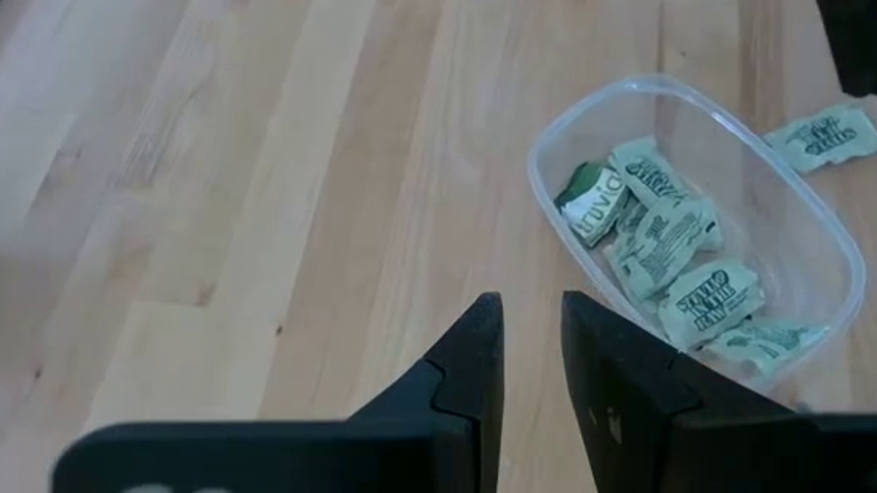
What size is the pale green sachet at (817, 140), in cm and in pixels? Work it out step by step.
True span ≈ 5.0 cm
Edge pixels: (778, 151), (872, 125)
Span in the image = √((872 − 778)² + (151 − 125)²) = 98 px
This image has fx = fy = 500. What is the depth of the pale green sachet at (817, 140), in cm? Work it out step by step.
Distance from the camera = focal length × true span ÷ span in the image = 500 × 5.0 ÷ 98 = 25.5 cm
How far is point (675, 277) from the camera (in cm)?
24.7
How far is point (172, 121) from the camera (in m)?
0.321
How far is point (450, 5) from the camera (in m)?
0.330
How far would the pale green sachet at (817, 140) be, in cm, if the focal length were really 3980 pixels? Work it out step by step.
Distance from the camera = focal length × true span ÷ span in the image = 3980 × 5.0 ÷ 98 = 203.1 cm
